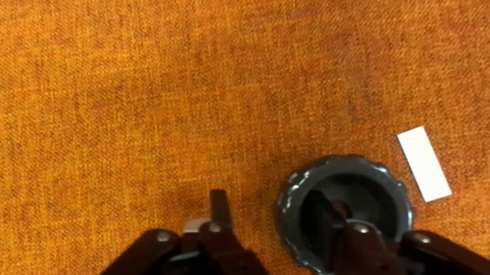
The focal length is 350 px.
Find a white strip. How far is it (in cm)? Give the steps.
Position in the image: (424, 165)
Edges: (409, 130), (439, 198)
Size in pixels = sqrt((439 - 409)**2 + (198 - 130)**2) = 74 px
Actual size ~ 3.7 cm
Depth = focal length * actual size / size in pixels = 350 * 3.7 / 74 = 17.5 cm
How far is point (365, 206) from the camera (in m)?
0.164
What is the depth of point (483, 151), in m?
0.171
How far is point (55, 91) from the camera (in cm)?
18.7
